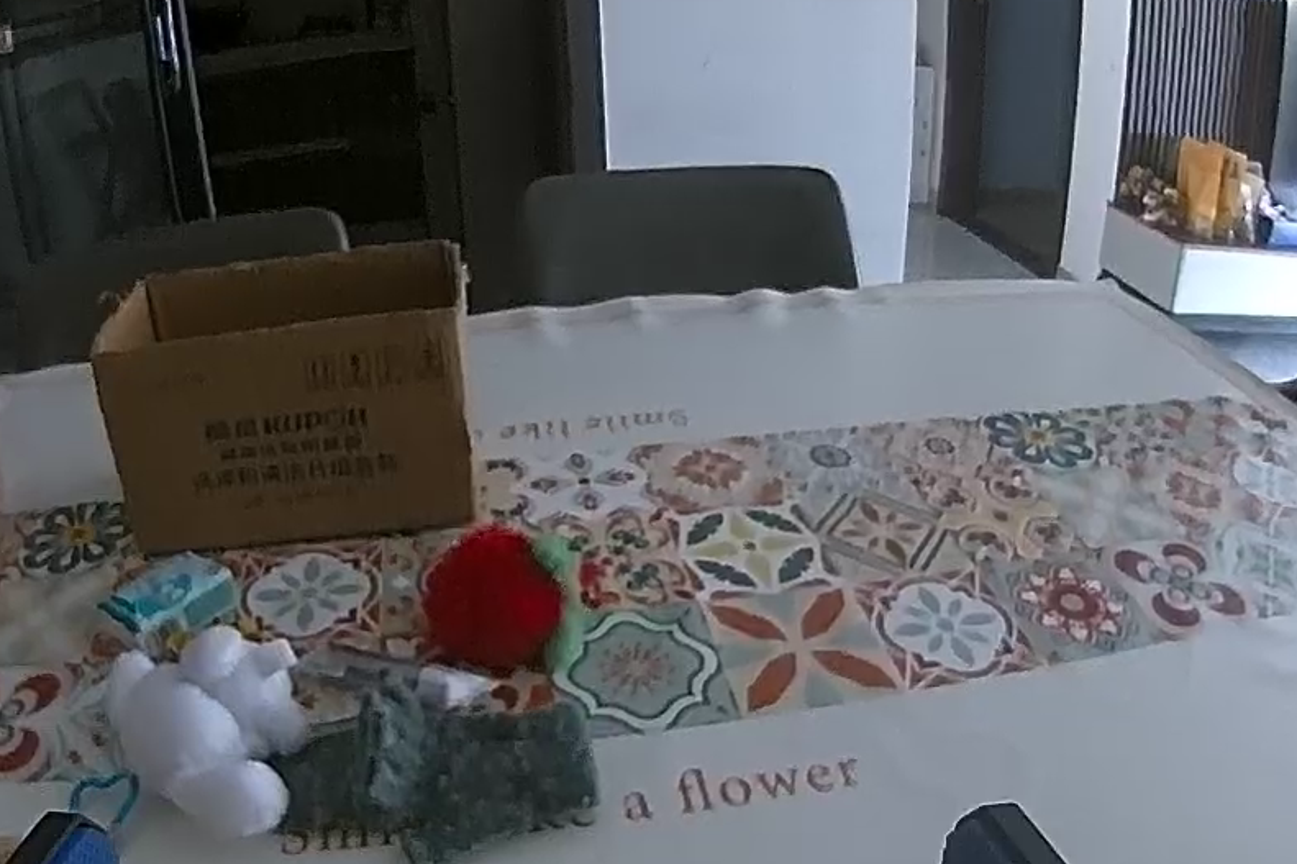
After rotating the picture a whole turn, is the red plush strawberry located at (499, 597) on the left or right of the teal tissue pack?
=> Right.
To find the red plush strawberry located at (499, 597) in the image after spotting the teal tissue pack, should I look left or right?
=> Right.
